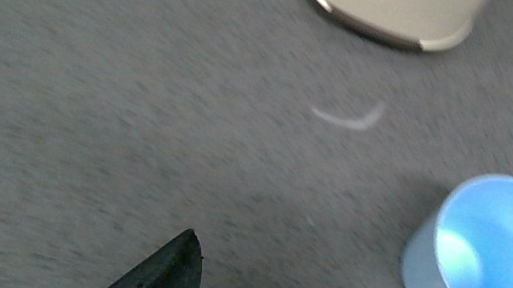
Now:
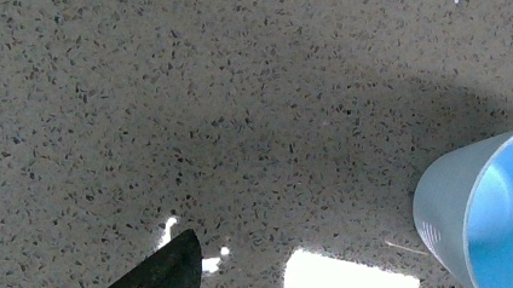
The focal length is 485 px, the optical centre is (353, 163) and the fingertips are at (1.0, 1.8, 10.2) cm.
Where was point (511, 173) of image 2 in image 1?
[472, 242]
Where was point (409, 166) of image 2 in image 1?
[398, 239]
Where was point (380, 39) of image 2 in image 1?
[376, 149]
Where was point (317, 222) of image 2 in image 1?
[328, 277]
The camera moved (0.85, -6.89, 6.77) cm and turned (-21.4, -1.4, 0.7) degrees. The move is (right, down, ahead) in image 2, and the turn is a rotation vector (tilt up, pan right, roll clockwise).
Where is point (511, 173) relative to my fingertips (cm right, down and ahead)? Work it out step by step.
Match in image 1: (472, 242)
Lens distortion: small
Corrected for the turn = (472, 242) rotated by (21.4, 1.4, -0.7) degrees = (486, 57)
Shift in y = 57 - 173 = -116 px
Pixels from centre = 57 - 163 = -106 px
Depth = (focal length * move down - pixels from centre * move ahead) / shift = (485 * (-6.89) - (-106) * 6.77) / (-116) = (-3341.65 - (-717.62)) / (-116) = -2624.03 / (-116) = 22.6 cm
Right of the camera = (x - centre x) * depth / focal length = (511 - 353) * 22.6 / 485 = 7.4 cm
Down from the camera = (y - centre y) * depth / focal length = (173 - 163) * 22.6 / 485 = 0.5 cm
Offset = (right, down, depth) - fingertips = (7.4, 0.5, 22.6) - (1.0, 1.8, 10.2) = (6.4, -1.3, 12.4) cm
Between the fingers? no
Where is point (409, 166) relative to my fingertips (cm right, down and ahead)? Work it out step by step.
Match in image 1: (398, 239)
Lens distortion: small
Corrected for the turn = (398, 239) rotated by (21.4, 1.4, -0.7) degrees = (411, 55)
Shift in y = 55 - 166 = -111 px
Pixels from centre = 55 - 163 = -108 px
Depth = (focal length * move down - pixels from centre * move ahead) / shift = (485 * (-6.89) - (-108) * 6.77) / (-111) = (-3341.65 - (-731.16)) / (-111) = -2610.49 / (-111) = 23.5 cm
Right of the camera = (x - centre x) * depth / focal length = (409 - 353) * 23.5 / 485 = 2.7 cm
Down from the camera = (y - centre y) * depth / focal length = (166 - 163) * 23.5 / 485 = 0.1 cm
Offset = (right, down, depth) - fingertips = (2.7, 0.1, 23.5) - (1.0, 1.8, 10.2) = (1.7, -1.7, 13.3) cm
Between the fingers? no
